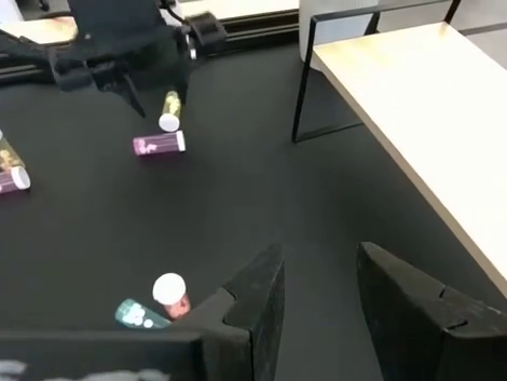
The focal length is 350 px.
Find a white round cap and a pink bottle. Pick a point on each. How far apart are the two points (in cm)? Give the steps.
White round cap: pixel (170, 286), depth: about 30.4 cm
Pink bottle: pixel (8, 181), depth: about 40.5 cm
Difference in the image plane: about 24.5 cm
Depth difference = 40.5 - 30.4 = 10.1 cm
Distance = sqrt(difference in the image plane^2 + depth difference^2) = sqrt(24.5^2 + 10.1^2) = 26.5 cm
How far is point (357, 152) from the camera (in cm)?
50.4
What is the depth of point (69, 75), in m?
0.340
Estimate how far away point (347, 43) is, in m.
0.395
